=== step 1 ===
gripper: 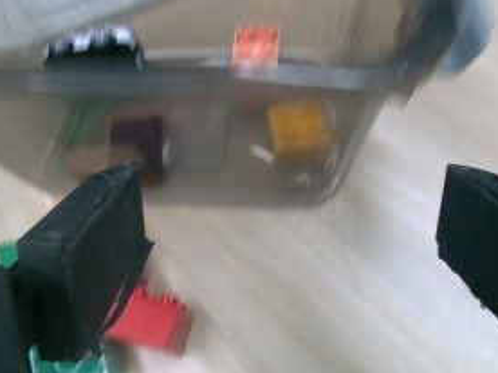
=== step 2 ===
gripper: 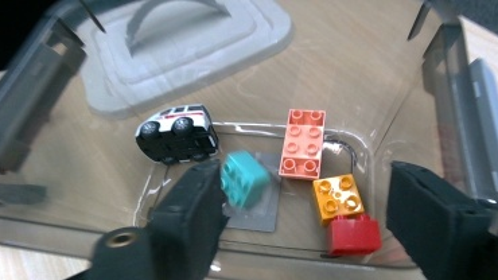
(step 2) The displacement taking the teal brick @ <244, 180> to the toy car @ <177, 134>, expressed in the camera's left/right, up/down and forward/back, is 54 mm left, 37 mm up and 2 mm forward.
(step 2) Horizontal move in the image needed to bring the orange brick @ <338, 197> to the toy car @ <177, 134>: left.
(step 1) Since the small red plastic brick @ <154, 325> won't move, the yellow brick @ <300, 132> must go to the left in the image to meet it.
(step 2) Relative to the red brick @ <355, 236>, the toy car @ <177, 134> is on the left in the image.
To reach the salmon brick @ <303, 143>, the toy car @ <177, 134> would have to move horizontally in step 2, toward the right.
